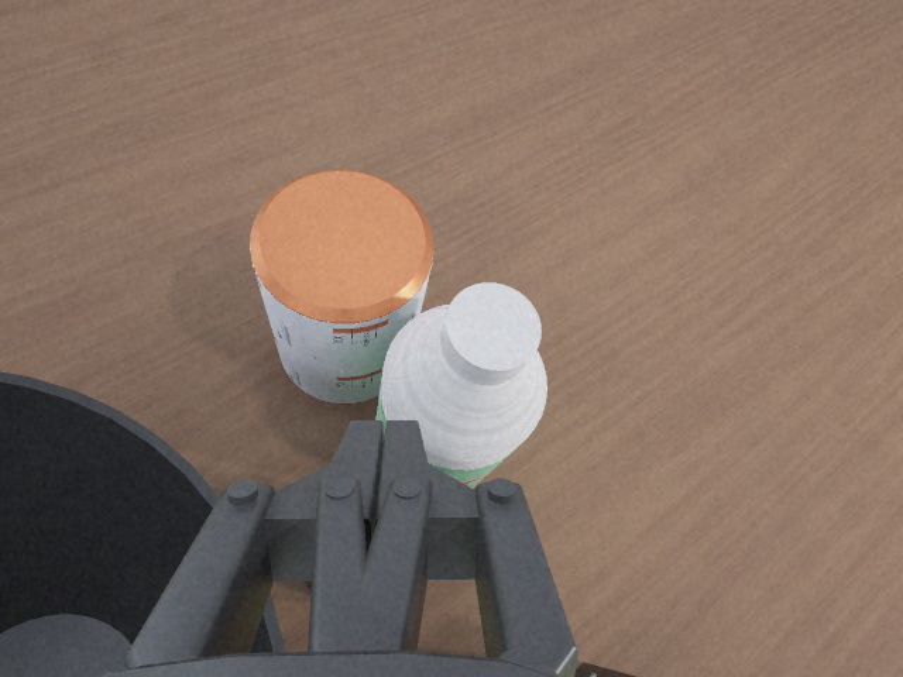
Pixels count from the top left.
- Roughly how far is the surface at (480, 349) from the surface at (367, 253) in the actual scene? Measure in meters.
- 0.081 m.
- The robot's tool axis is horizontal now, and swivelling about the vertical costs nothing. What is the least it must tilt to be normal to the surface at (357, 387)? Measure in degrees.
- 0°.
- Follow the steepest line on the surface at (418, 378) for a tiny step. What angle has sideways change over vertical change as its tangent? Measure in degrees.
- 32°.
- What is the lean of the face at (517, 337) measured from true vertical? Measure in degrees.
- 90°.
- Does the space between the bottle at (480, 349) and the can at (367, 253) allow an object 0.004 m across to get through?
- Yes.
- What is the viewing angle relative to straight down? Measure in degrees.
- 26°.
